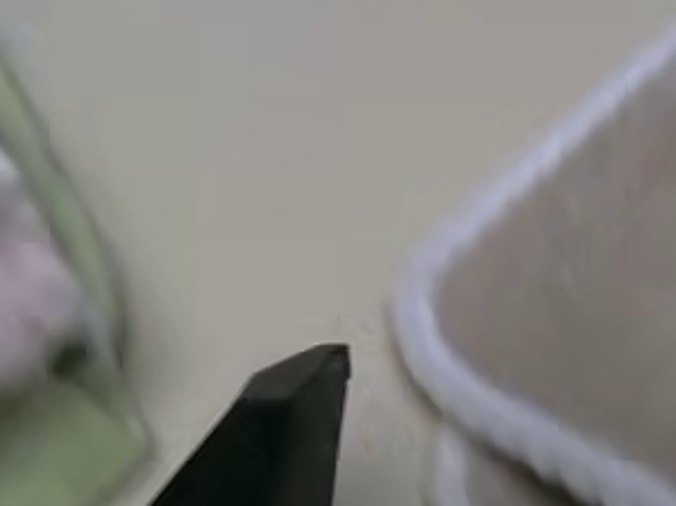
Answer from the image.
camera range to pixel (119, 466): 7.6 in
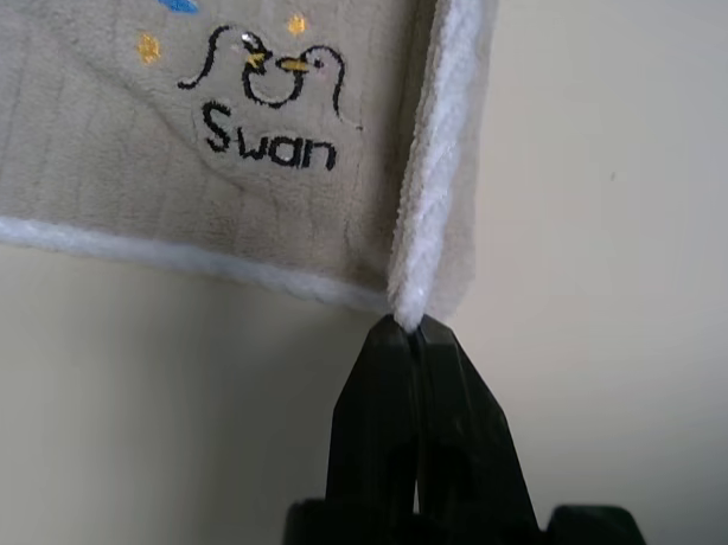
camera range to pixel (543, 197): 6.5 in
